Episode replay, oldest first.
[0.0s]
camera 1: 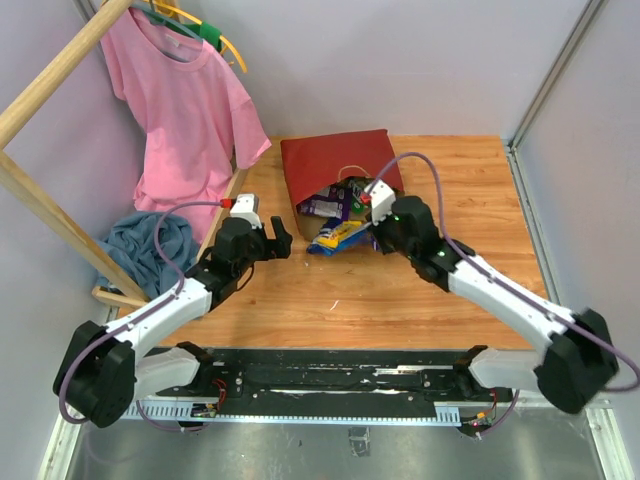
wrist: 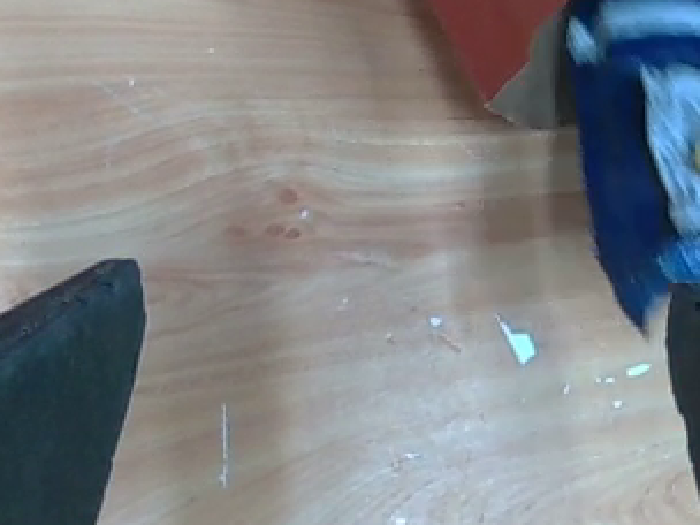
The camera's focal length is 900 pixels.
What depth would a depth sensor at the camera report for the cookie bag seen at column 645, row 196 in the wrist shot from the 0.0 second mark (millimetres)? approx. 233 millimeters
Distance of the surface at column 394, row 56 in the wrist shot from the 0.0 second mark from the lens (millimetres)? approx. 284 millimeters
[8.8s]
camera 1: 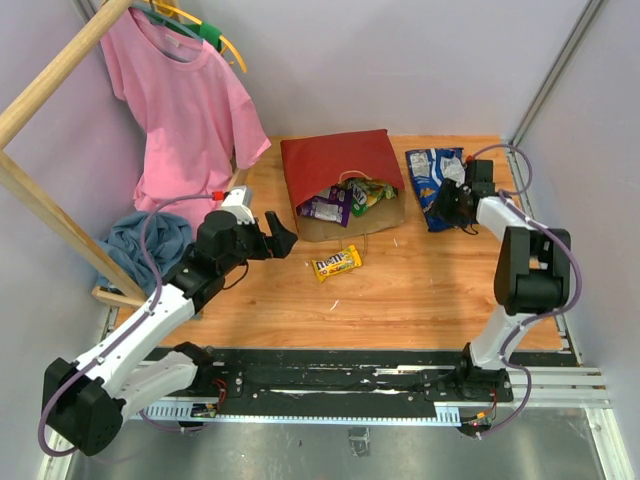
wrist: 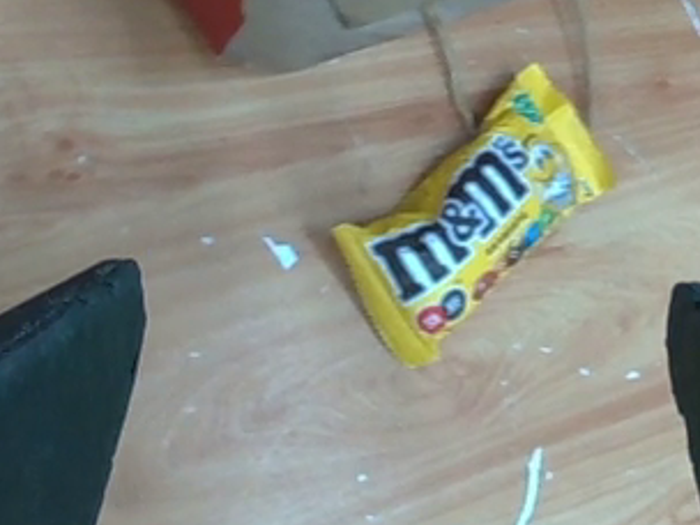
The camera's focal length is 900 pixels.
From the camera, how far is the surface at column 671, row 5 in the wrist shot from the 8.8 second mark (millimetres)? approx. 433 millimeters
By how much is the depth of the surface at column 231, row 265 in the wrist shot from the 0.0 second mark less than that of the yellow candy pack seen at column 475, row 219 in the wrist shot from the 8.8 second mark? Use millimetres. 72 millimeters
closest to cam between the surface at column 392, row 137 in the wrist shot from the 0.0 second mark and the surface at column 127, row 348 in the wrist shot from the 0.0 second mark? the surface at column 127, row 348 in the wrist shot from the 0.0 second mark
